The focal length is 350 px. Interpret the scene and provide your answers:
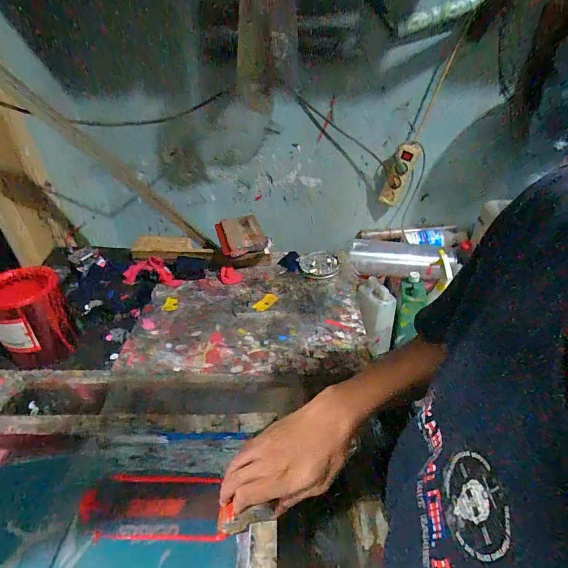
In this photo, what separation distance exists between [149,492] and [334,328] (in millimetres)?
396

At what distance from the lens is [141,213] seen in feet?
3.635

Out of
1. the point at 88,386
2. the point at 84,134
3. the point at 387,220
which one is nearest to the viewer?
the point at 88,386

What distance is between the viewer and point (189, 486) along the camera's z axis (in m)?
0.440

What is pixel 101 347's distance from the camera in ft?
2.069

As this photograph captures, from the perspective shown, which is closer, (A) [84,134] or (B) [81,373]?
(B) [81,373]

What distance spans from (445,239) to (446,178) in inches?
7.35

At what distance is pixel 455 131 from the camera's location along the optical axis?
0.994m

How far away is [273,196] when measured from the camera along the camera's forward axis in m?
1.102

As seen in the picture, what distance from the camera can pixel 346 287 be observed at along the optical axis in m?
0.766

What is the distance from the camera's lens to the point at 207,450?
47.5 cm

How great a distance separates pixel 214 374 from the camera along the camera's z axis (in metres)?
0.584

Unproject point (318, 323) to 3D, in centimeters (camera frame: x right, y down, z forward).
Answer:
(6.8, 7.8, 68.1)

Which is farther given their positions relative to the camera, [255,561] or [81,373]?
[81,373]

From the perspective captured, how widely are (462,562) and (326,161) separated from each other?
0.987m

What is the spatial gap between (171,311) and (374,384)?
0.477 m

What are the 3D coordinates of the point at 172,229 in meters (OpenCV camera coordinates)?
(-0.388, -0.189, 1.199)

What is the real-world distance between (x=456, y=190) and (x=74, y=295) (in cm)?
110.0

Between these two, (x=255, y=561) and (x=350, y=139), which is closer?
(x=255, y=561)

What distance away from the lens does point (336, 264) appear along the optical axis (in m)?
0.814

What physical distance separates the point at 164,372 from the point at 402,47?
3.042ft

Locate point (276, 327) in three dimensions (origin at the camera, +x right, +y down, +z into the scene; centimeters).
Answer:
(-1.4, 8.4, 67.4)

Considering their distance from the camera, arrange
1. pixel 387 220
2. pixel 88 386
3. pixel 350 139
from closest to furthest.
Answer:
pixel 88 386, pixel 350 139, pixel 387 220
